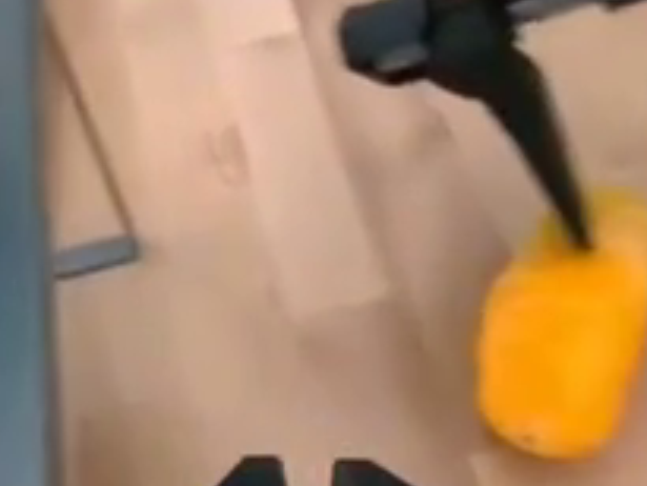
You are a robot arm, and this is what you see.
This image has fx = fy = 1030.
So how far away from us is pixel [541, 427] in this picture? 332 mm
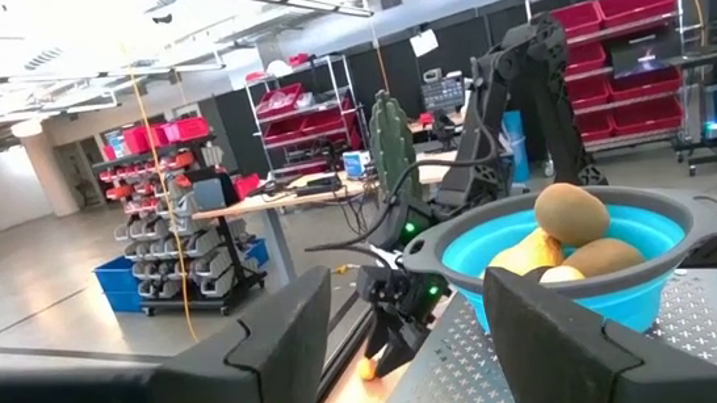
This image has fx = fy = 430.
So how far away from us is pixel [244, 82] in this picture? 5663 mm
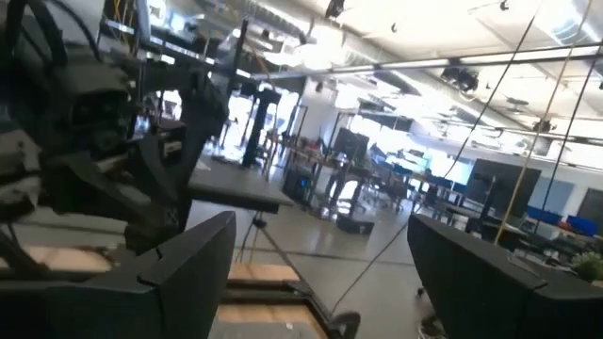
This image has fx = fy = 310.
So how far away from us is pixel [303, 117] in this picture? 5235 mm
